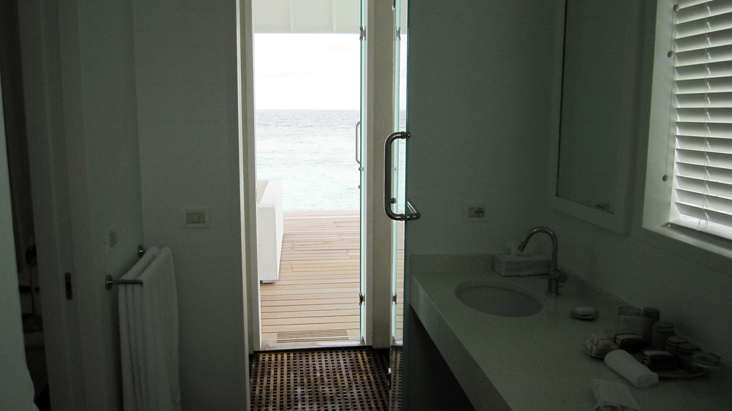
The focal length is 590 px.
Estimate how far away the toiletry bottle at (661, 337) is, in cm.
157.0
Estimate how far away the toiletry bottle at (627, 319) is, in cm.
173.5
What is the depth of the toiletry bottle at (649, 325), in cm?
163.0
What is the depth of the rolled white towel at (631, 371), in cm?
145.5
